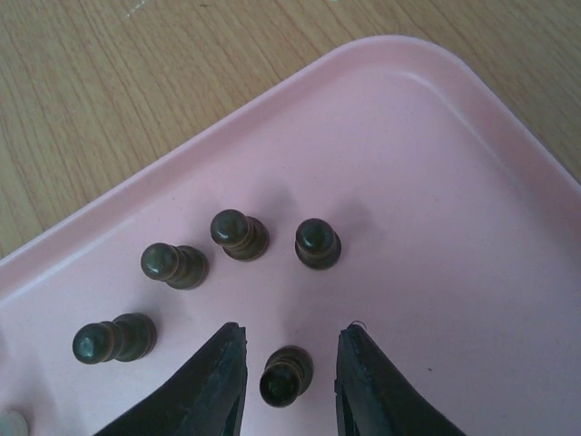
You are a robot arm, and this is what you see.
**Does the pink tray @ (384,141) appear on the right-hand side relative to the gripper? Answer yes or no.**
Yes.

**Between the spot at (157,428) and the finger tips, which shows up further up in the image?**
The finger tips.

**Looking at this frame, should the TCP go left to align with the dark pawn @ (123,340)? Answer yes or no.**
Yes.

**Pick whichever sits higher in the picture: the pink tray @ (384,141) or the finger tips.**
The pink tray @ (384,141).

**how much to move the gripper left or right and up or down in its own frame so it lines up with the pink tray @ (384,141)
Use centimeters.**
right 3.2 / up 4.1

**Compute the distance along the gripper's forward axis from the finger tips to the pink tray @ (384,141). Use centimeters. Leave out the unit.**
5.9

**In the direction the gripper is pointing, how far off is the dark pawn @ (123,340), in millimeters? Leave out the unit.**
10

